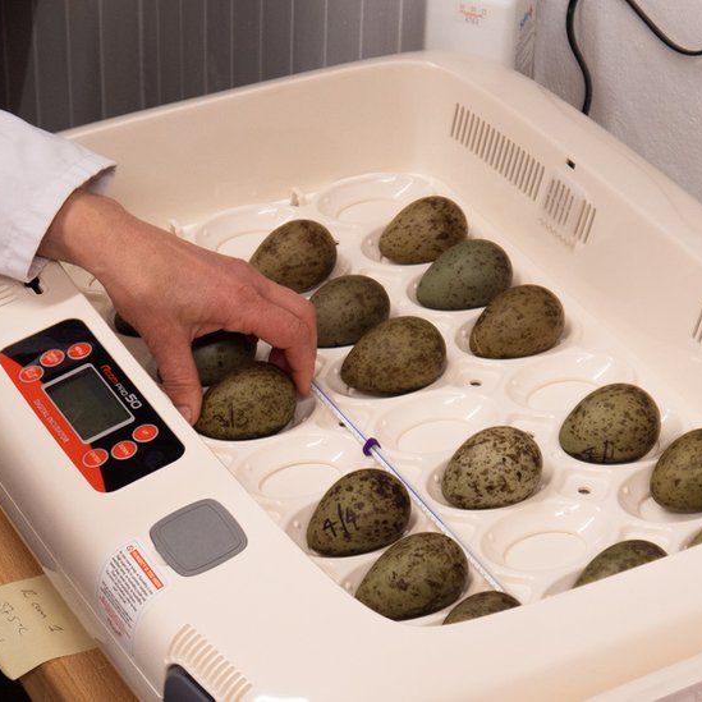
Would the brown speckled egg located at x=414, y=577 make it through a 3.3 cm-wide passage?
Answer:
no
